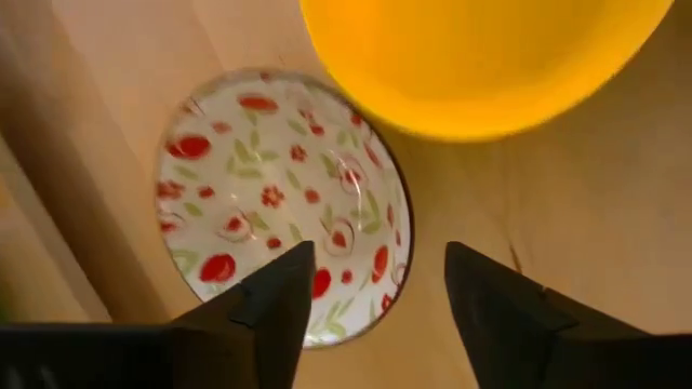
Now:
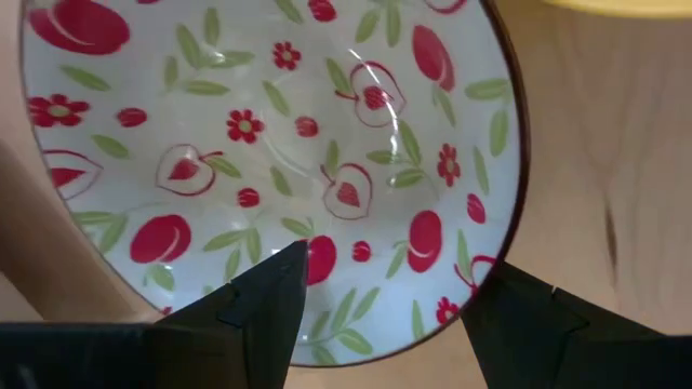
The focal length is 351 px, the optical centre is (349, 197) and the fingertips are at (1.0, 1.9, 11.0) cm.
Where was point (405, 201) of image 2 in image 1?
[373, 241]
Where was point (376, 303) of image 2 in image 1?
[352, 305]
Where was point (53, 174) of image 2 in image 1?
[161, 229]
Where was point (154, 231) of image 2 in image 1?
[212, 263]
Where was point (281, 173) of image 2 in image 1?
[295, 226]
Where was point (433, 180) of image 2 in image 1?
[386, 226]
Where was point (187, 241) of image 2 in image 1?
[233, 270]
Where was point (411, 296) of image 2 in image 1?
[370, 298]
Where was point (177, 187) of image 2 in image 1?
[229, 235]
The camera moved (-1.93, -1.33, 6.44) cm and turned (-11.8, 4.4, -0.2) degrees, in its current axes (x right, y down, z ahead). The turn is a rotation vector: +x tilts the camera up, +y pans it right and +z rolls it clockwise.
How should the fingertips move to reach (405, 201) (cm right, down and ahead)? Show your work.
Same point in image 1: (373, 241)
Lens distortion: small
With the camera's turn undone = (373, 241) rotated by (11.8, -4.4, 0.2) degrees = (346, 168)
Shift in x = 346 - 405 = -59 px
Pixels from centre = 346 - 349 = -3 px
Depth = (focal length * move right - pixels from centre * move ahead) / shift = (351 * (-1.93) - (-3) * 6.44) / (-59) = (-677.43 - (-19.32)) / (-59) = -658.11 / (-59) = 11.2 cm
Right of the camera = (x - centre x) * depth / focal length = (405 - 349) * 11.2 / 351 = 1.8 cm
Down from the camera = (y - centre y) * depth / focal length = (201 - 197) * 11.2 / 351 = 0.1 cm
From the fingertips = (right, down, depth) - fingertips = (1.8, 0.1, 11.2) - (1.0, 1.9, 11.0) = (0.8, -1.8, 0.2) cm
Would closing now pinch that exact spot? maybe
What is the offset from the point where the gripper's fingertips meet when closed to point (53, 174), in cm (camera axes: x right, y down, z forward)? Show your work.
Same point in image 1: (161, 229)
Lens distortion: small
With the camera's turn undone = (161, 229) rotated by (11.8, -4.4, 0.2) degrees = (124, 155)
Shift in x = 124 - 53 = 71 px
Pixels from centre = 124 - 349 = -225 px
Depth = (focal length * move right - pixels from centre * move ahead) / shift = (351 * (-1.93) - (-225) * 6.44) / 71 = (-677.43 - (-1449)) / 71 = 771.57 / 71 = 10.9 cm
Right of the camera = (x - centre x) * depth / focal length = (53 - 349) * 10.9 / 351 = -9.2 cm
Down from the camera = (y - centre y) * depth / focal length = (174 - 197) * 10.9 / 351 = -0.7 cm
From the fingertips = (right, down, depth) - fingertips = (-9.2, -0.7, 10.9) - (1.0, 1.9, 11.0) = (-10.2, -2.6, -0.1) cm
Would closing now pinch that exact spot? no
